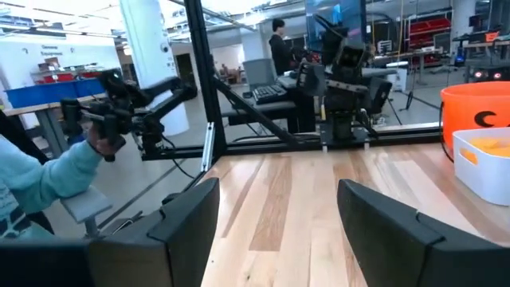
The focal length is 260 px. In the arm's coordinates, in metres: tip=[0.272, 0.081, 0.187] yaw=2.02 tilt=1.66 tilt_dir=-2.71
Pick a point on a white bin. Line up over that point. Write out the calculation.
White bin: pixel (484, 175)
Going straight down, the gripper lands: below the picture
Gap right in the picture ≈ 0.323 m
Gap up in the picture ≈ 0.269 m
Picture right, in the arm's axes = (cos(yaw), sin(yaw)) = (cos(2.02), sin(2.02)) = (-0.434, 0.901)
Picture up, in the arm's axes = (-sin(yaw), cos(yaw)) = (-0.901, -0.434)
Move = gap right * picture right + gap up * picture up = 0.323 * (-0.434, 0.901) + 0.269 * (-0.901, -0.434) = (-0.383, 0.174) m
New position = tip + move = (0.272, 0.081) + (-0.383, 0.174) = (-0.111, 0.255) m
Distance to move = sqrt((-0.383)^2 + 0.174^2) = 0.421 m
Lined up already (within 0.02 m)? 0.421 >= 0.02, so no
